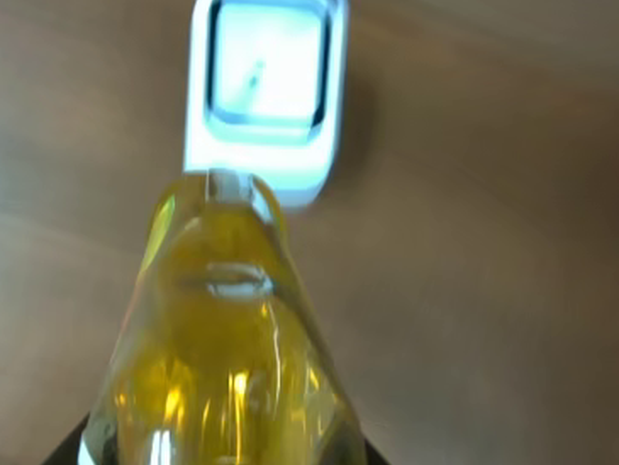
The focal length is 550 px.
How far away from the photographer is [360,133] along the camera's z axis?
1.366 ft

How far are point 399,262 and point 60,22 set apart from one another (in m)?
0.299

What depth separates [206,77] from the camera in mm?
318

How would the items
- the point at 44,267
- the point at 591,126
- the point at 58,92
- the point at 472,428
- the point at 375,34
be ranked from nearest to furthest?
the point at 44,267, the point at 58,92, the point at 472,428, the point at 375,34, the point at 591,126

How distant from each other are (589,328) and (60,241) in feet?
1.243

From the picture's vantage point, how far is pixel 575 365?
42.2cm

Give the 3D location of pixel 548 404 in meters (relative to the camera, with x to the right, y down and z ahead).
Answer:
(0.163, 0.120, 0.411)

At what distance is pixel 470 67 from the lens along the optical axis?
17.69 inches

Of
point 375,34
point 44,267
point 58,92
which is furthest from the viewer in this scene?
point 375,34

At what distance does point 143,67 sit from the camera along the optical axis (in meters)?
0.385

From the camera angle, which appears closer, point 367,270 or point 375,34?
point 367,270

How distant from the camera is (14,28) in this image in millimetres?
367

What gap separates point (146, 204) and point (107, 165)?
1.53 inches

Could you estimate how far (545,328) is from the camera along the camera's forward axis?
1.382ft

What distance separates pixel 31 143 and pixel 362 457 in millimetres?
354

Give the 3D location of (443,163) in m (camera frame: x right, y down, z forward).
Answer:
(0.096, -0.051, 0.427)

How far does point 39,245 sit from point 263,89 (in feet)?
0.586

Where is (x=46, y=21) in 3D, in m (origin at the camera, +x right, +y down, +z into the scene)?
(-0.190, -0.154, 0.374)

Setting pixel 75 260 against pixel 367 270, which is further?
pixel 367 270

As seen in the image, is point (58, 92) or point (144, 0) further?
point (144, 0)

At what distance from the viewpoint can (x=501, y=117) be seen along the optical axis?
1.466ft

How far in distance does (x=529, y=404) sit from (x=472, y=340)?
5.9 cm

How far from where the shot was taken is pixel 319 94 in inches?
13.18
